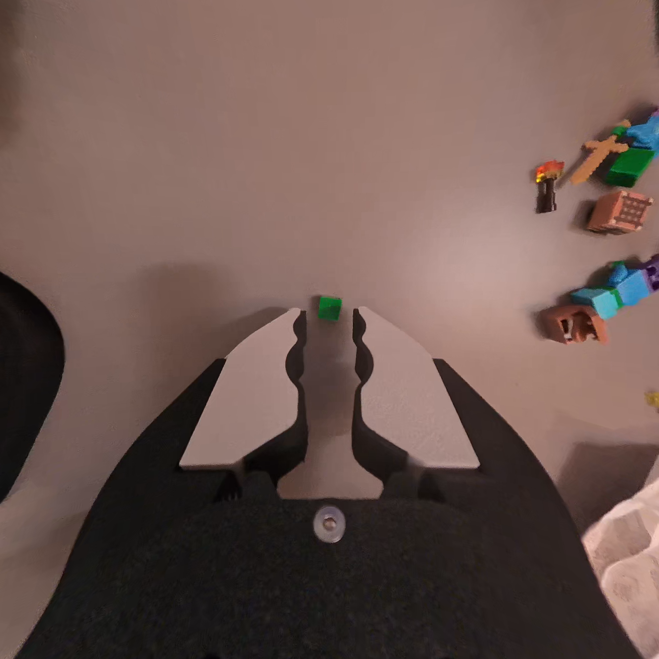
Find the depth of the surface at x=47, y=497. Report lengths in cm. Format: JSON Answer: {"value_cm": 19.5}
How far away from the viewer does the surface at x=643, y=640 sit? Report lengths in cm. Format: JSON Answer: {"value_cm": 16.9}
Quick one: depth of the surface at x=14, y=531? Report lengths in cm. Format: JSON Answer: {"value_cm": 20.1}
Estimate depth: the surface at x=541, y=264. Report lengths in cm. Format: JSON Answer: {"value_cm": 15.6}
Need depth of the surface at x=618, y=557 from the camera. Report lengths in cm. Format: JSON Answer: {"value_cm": 17.2}
